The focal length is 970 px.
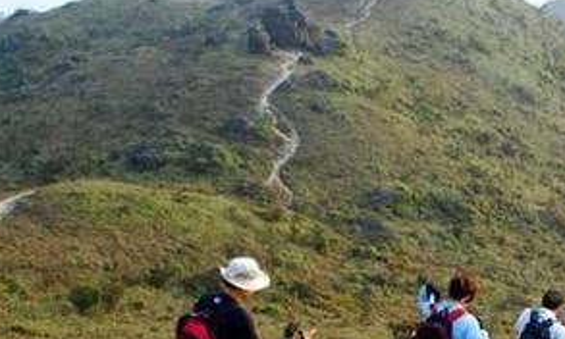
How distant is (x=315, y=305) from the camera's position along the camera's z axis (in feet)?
143

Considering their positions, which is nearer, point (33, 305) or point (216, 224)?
point (33, 305)

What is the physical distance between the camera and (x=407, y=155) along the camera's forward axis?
244 ft

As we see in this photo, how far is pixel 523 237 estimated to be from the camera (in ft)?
217

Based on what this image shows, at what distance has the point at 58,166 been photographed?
6553cm

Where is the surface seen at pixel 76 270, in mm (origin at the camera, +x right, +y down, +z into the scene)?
(-8884, 4409, 42745)

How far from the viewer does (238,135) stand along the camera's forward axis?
7147 cm

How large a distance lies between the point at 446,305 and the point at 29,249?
36.1 meters

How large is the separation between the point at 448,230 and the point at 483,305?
14.9 meters

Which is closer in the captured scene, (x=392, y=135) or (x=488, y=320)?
(x=488, y=320)

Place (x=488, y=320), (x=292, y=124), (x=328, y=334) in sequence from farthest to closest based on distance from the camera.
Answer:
(x=292, y=124)
(x=488, y=320)
(x=328, y=334)

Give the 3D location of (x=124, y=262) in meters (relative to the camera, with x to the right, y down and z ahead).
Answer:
(-7.26, 4.34, 45.40)

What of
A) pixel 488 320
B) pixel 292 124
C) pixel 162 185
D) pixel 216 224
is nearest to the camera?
pixel 488 320

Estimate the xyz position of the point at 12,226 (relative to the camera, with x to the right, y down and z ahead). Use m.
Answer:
(-12.49, 2.69, 46.34)

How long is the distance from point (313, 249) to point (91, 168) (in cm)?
1974

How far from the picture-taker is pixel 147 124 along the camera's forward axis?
243 ft

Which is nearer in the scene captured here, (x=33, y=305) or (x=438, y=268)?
(x=33, y=305)

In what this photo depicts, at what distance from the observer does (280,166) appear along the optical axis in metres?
68.5

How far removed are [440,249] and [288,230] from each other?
1161 cm

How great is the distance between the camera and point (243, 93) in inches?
3143

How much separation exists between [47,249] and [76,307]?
6.61 m

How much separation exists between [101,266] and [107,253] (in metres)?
1.67

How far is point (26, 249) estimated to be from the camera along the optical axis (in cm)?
4368
